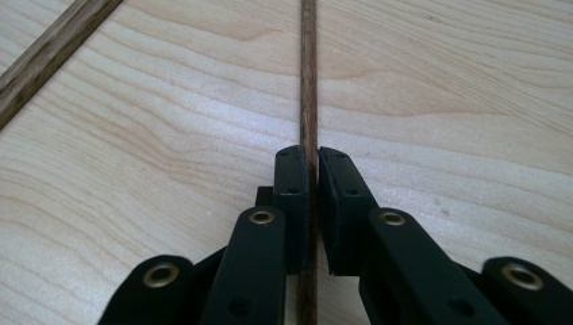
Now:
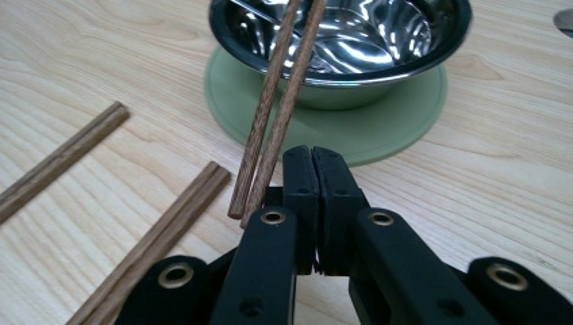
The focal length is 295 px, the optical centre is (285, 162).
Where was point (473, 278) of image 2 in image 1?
on the gripper
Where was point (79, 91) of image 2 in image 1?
out of view
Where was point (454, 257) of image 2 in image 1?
[360, 20]
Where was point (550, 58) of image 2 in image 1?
out of view
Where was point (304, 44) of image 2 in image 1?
out of view
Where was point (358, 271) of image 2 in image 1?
on the gripper
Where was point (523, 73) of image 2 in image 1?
out of view
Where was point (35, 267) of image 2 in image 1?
out of view
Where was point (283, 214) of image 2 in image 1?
on the gripper
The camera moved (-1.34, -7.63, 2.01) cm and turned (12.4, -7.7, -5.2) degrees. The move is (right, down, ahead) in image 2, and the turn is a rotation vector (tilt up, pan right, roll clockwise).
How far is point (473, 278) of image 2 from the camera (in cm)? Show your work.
Same point in image 1: it moves with the camera, so can't triangulate
Depth ≈ 5.5 cm
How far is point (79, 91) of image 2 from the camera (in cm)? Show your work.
Same point in image 1: out of view, so can't triangulate
Depth ≈ 20.6 cm
